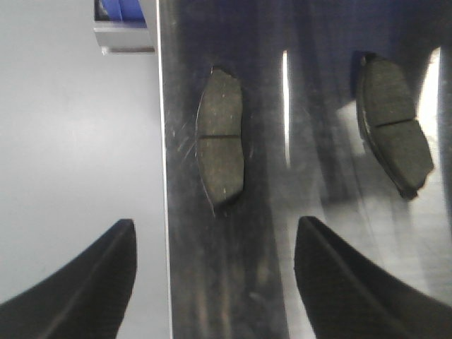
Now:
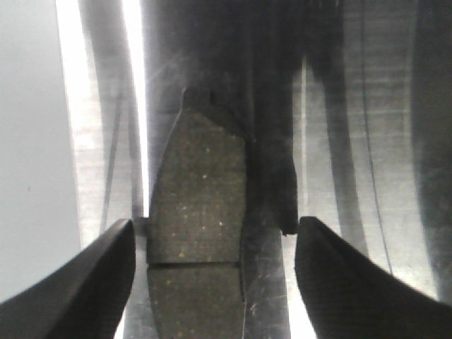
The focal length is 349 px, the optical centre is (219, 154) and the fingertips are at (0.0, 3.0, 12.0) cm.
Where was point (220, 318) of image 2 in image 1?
[233, 162]
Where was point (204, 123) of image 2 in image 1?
[222, 74]
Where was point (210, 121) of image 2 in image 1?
[225, 73]
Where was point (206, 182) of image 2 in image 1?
[224, 98]
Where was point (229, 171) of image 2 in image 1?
[234, 93]
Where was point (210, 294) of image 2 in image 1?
[227, 150]
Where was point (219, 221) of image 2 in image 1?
[230, 115]
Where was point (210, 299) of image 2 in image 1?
[227, 152]
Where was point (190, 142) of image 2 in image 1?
[216, 81]
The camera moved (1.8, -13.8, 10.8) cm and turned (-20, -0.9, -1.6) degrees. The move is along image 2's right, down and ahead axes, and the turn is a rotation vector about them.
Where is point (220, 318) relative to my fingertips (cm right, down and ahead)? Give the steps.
In image 1: (233, 162)
Lens distortion: small
Corrected for the turn = (233, 162) rotated by (20, 0.9, 1.6) degrees = (241, 36)
Disparity in y = 36 - 318 = -282 px
Pixels from centre = 36 - 154 = -118 px
Depth = (focal length * move down - pixels from centre * move ahead) / disparity = (349 * (-13.8) - (-118) * 10.8) / (-282) = (-4816.2 - (-1274.4)) / (-282) = -3541.8 / (-282) = 12.6 cm
Right of the camera = (x - centre x) * depth / focal length = (220 - 219) * 12.6 / 349 = 0.0 cm
Down from the camera = (y - centre y) * depth / focal length = (318 - 154) * 12.6 / 349 = 5.9 cm
From the fingertips = (right, down, depth) - fingertips = (0.0, 5.9, 12.6) - (0.0, 3.0, 12.0) = (0.0, 2.9, 0.6) cm
Is that point where the fingertips would close? no
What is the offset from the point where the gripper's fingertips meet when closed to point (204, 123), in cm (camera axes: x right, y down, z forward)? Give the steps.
In image 1: (222, 74)
Lens distortion: small
Corrected for the turn = (222, 74) rotated by (20, 0.9, 1.6) degrees = (233, -72)
Disparity in y = -72 - 123 = -195 px
Pixels from centre = -72 - 154 = -226 px
Depth = (focal length * move down - pixels from centre * move ahead) / disparity = (349 * (-13.8) - (-226) * 10.8) / (-195) = (-4816.2 - (-2440.8)) / (-195) = -2375.4 / (-195) = 12.2 cm
Right of the camera = (x - centre x) * depth / focal length = (204 - 219) * 12.2 / 349 = -0.5 cm
Down from the camera = (y - centre y) * depth / focal length = (123 - 154) * 12.2 / 349 = -1.1 cm
From the fingertips = (right, down, depth) - fingertips = (-0.5, -1.1, 12.2) - (0.0, 3.0, 12.0) = (-0.5, -4.1, 0.2) cm
Is that point where the fingertips would close? no
